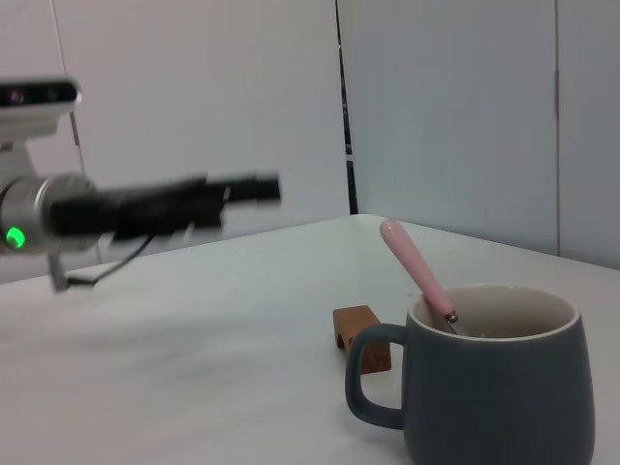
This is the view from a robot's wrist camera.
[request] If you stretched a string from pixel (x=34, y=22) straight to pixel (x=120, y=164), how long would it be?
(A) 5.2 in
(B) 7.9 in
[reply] B
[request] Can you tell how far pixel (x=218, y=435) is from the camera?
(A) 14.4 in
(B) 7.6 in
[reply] A
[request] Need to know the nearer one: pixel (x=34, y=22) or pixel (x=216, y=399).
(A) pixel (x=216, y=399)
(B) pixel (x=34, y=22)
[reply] A
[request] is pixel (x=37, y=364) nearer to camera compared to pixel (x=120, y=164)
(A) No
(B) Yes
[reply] B
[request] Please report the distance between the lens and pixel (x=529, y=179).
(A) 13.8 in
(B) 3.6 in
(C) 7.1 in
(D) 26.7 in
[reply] D
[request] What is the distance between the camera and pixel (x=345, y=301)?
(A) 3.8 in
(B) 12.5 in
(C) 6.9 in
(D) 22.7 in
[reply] D
